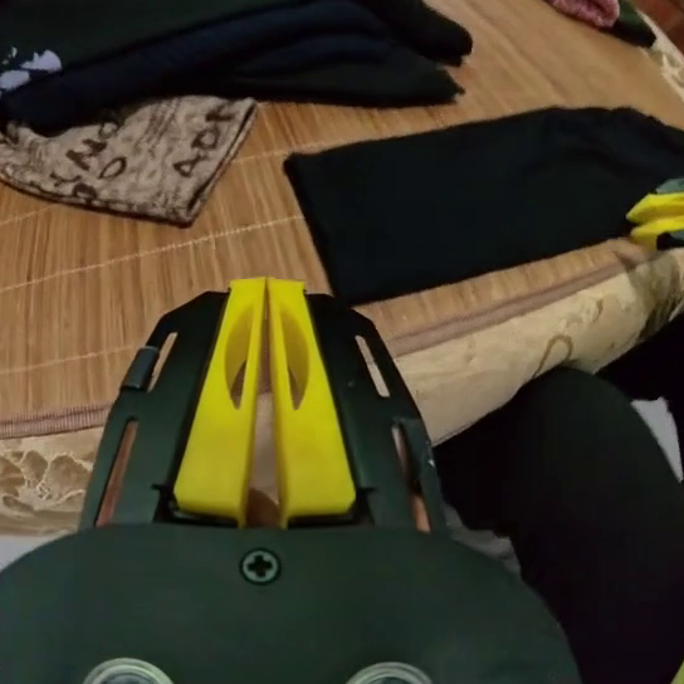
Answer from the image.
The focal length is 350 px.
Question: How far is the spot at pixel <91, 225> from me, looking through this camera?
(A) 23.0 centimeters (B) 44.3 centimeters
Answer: A

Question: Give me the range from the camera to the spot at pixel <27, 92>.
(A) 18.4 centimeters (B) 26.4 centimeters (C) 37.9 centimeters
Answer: A

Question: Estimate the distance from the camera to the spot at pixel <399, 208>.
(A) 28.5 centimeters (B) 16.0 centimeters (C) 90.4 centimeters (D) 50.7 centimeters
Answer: A

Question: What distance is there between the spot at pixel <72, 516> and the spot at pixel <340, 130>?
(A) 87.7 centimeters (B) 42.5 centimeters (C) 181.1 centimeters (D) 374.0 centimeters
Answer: B

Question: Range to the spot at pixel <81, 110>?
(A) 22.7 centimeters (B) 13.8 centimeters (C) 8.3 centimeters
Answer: A

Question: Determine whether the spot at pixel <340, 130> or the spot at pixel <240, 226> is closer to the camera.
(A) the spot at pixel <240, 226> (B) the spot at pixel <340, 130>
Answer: A

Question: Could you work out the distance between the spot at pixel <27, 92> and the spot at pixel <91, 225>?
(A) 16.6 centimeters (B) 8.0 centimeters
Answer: A

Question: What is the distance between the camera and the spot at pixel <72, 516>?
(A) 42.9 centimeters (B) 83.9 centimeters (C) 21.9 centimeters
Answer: C

